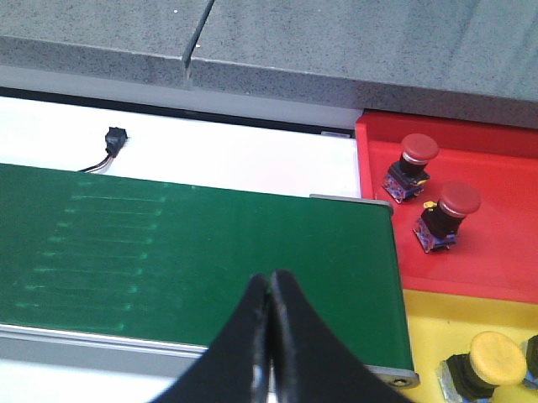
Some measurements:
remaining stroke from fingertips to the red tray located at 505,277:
25.9 cm.
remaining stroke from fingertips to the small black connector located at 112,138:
40.0 cm.
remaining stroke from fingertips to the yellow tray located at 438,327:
21.2 cm.
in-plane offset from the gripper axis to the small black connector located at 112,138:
Left 19.0 cm and down 4.4 cm.
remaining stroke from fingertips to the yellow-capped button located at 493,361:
12.8 cm.
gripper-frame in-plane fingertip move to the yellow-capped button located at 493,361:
Right 15.5 cm and down 14.0 cm.
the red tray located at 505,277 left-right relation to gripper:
Right.
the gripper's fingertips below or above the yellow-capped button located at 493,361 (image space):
Above.
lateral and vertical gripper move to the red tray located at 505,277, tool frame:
Right 23.9 cm and down 15.6 cm.
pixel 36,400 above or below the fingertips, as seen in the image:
Below.
